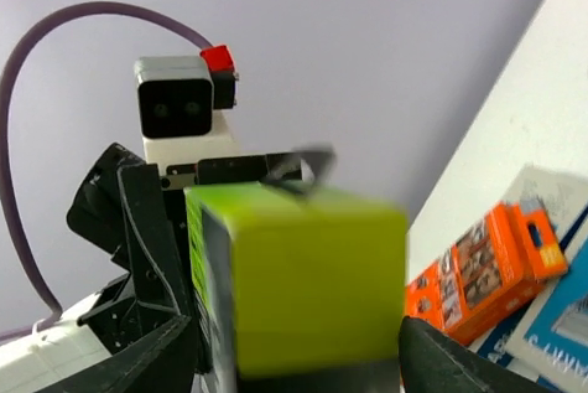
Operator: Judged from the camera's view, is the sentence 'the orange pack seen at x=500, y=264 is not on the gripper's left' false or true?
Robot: true
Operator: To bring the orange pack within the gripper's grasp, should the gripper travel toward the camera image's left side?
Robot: no
